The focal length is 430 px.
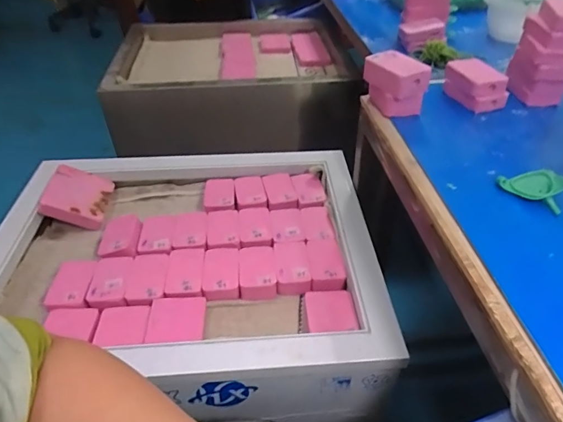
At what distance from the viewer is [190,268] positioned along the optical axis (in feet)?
1.821

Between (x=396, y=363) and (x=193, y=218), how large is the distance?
34.4 centimetres

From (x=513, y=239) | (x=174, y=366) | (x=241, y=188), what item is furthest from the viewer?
(x=241, y=188)

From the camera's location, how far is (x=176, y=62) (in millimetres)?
1051

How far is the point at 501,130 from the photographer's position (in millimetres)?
486

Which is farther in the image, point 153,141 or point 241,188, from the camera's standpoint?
point 153,141

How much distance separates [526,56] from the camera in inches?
20.04

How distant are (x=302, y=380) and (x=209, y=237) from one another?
0.775 feet

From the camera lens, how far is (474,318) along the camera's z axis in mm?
326

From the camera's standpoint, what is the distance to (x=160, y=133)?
898 millimetres

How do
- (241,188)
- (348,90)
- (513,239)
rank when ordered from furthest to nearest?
(348,90)
(241,188)
(513,239)

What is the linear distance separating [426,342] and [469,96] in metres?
0.695

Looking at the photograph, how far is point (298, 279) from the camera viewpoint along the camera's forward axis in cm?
54.5

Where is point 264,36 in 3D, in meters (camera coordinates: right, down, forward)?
(-0.042, -0.439, 1.076)

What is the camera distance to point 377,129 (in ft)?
1.671

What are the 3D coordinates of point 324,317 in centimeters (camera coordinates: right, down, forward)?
(5.2, 12.9, 51.3)

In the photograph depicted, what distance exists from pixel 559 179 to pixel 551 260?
92 mm

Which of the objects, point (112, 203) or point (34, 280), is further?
point (112, 203)

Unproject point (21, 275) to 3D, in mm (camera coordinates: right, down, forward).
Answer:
(-340, 84, 566)

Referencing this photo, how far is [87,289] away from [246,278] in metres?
0.194

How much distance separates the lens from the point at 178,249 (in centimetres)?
57.7

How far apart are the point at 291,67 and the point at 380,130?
0.618 m
